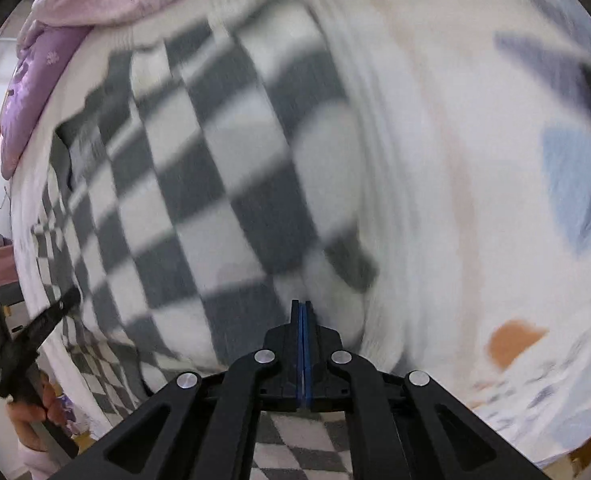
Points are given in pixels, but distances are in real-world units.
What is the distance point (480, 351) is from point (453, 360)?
0.044 feet

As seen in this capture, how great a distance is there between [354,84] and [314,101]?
18 millimetres

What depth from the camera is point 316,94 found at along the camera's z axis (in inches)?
3.48

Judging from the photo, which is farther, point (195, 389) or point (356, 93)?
point (356, 93)

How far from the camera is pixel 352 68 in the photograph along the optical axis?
0.082 metres

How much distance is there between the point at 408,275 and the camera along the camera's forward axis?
0.278 ft

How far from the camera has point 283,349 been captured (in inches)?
3.32

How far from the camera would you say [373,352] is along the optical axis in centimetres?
9.3

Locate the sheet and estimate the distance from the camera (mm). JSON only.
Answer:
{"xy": [479, 186], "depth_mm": 71}

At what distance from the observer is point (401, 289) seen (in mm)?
87

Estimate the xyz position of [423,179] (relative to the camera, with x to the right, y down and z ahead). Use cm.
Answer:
(4.5, -2.2, 7.8)

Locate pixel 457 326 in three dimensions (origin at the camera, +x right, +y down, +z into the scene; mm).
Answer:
(64, 34, 79)

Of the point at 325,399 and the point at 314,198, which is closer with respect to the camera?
the point at 325,399

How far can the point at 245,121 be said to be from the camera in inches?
3.89

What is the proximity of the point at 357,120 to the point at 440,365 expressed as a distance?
0.107 m

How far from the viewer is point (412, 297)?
8.5 centimetres

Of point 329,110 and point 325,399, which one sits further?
point 329,110

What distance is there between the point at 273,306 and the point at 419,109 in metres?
0.101
